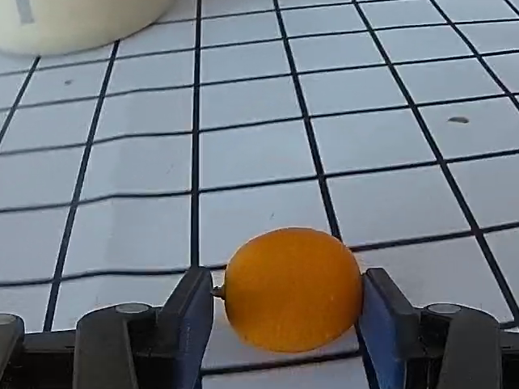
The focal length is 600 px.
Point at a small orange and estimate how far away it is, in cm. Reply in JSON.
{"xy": [294, 292], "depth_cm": 13.4}
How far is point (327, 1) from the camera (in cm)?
35.9
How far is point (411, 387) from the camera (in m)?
0.096
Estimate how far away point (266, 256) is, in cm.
13.9
